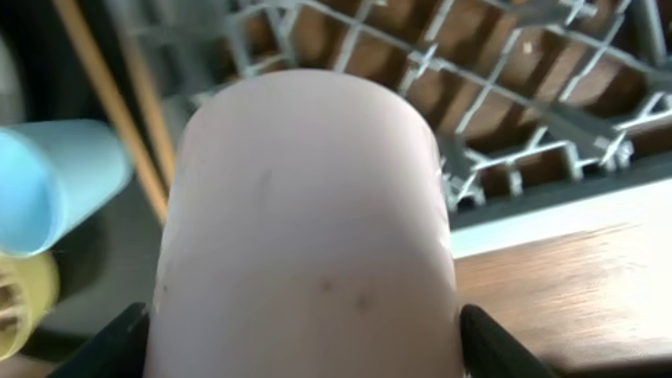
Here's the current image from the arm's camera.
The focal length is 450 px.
Compare the depth of the point at (149, 170) and the pink cup @ (301, 236); which is closer to the camera? Format: JSON
Answer:
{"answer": "pink cup @ (301, 236)"}
is the point at (438, 46) nearer to camera compared to the point at (293, 266)
Format: JSON
Answer:
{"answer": false}
Now find how far the point at (149, 170) is from the point at (438, 46). Report lengths in centimeters. Roughly is fine. Format: JSON
Answer:
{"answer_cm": 21}
Not the pixel distance, the real one: how far is the point at (540, 173) from the pink cup @ (301, 236), in centimeters? Roughly is fine. Format: JSON
Answer:
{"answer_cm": 23}
the depth at the point at (246, 31), in centimeters? Roughly is fine. Format: JSON
Answer:
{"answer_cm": 26}
How far away from the viewer does the point at (540, 173) sit, in centimeters? Roughly is fine. Format: JSON
Answer:
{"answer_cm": 26}
